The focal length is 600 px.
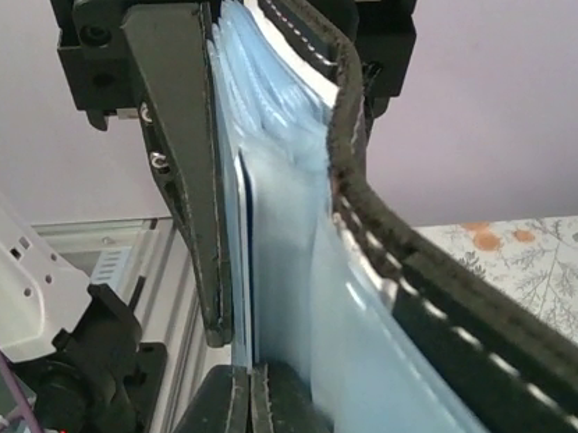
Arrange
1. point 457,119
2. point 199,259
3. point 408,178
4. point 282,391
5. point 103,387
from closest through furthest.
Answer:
1. point 282,391
2. point 199,259
3. point 103,387
4. point 457,119
5. point 408,178

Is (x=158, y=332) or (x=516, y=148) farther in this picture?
(x=516, y=148)

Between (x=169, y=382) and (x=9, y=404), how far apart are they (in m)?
0.155

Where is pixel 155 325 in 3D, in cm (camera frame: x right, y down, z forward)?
(-13.9, 11.2, 61.6)

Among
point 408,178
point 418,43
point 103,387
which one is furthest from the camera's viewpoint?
point 408,178

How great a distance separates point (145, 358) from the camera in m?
0.575

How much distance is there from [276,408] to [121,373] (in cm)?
40.3

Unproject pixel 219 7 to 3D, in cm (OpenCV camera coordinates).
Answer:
(-1.7, -5.1, 14.4)

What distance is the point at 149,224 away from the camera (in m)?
0.755

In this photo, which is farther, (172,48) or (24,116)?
(24,116)

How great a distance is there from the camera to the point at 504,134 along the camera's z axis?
662mm

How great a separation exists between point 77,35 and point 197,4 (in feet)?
0.135

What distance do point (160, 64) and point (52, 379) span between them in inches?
13.29

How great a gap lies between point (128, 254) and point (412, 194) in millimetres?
346

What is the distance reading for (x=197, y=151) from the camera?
0.436ft

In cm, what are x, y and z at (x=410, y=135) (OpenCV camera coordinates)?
(13.2, -9.0, 66.8)

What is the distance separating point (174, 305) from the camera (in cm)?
63.5

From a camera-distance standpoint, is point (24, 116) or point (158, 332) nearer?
point (158, 332)

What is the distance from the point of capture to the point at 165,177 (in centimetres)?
17.3

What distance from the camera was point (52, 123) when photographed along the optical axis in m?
0.684

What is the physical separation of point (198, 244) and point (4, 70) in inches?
24.39

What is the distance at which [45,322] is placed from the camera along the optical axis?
1.274ft

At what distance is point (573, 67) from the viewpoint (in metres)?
0.615
